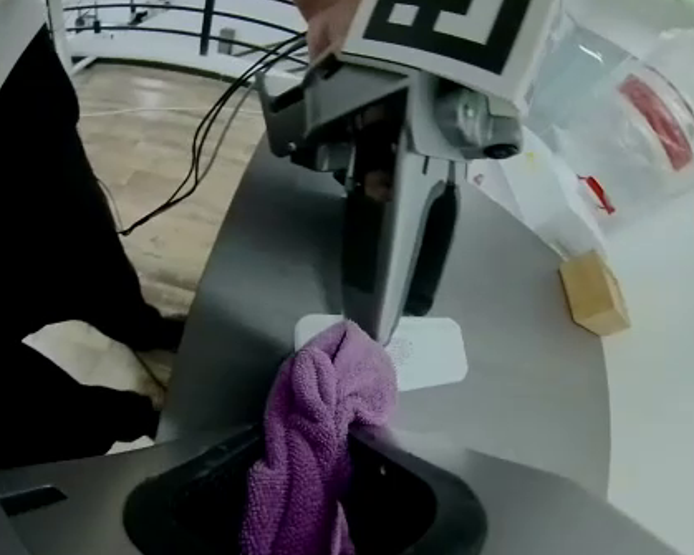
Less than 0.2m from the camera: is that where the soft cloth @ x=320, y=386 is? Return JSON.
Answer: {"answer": true}
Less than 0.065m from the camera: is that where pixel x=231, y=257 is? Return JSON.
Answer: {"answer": false}
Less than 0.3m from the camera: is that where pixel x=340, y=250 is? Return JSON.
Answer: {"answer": true}
